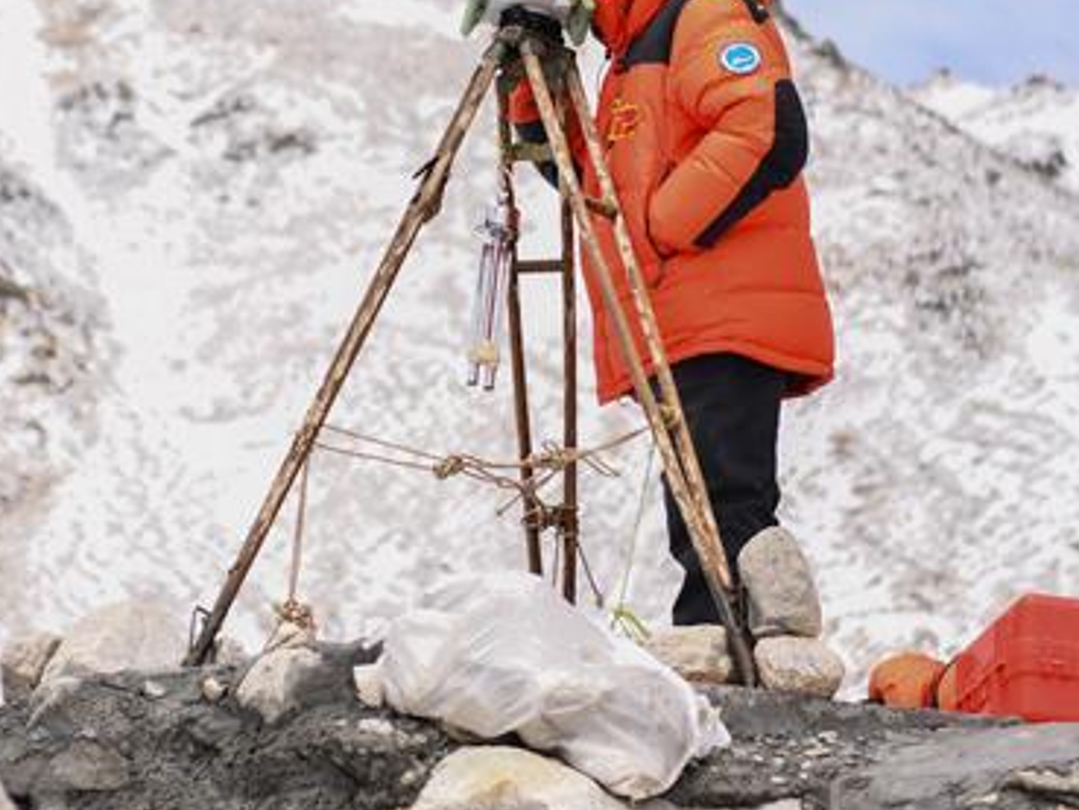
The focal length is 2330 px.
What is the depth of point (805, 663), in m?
8.56
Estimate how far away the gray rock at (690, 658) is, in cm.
891.4
